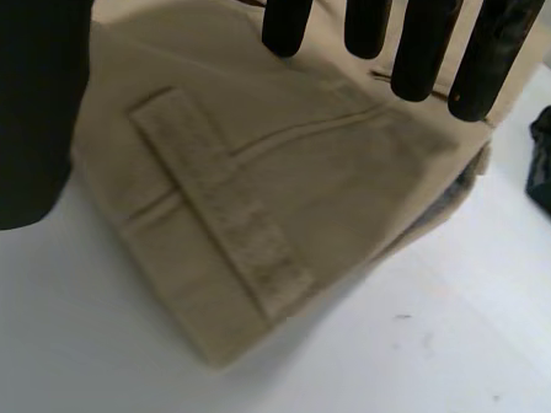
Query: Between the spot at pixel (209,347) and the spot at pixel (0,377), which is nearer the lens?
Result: the spot at pixel (0,377)
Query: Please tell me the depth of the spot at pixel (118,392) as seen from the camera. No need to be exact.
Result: 11 centimetres
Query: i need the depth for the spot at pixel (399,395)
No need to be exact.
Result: 14 centimetres
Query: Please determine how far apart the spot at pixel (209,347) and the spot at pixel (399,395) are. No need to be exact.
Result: 6 centimetres
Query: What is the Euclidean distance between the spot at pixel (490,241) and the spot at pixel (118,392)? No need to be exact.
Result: 18 centimetres
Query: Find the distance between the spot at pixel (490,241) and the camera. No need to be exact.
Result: 22 centimetres
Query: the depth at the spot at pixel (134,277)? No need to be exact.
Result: 12 centimetres
